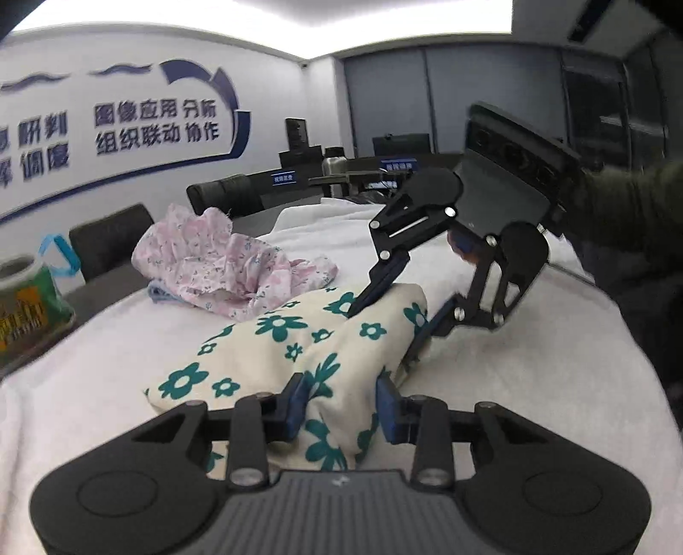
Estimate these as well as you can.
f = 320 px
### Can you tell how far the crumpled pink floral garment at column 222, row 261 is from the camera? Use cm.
39.3 cm

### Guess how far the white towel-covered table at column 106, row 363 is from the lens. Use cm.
28.3 cm

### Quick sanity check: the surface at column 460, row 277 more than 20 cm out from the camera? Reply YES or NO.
YES

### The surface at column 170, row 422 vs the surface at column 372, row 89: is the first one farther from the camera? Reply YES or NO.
NO

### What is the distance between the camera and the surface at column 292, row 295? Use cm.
35.9 cm

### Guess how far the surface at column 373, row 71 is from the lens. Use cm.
359.1 cm

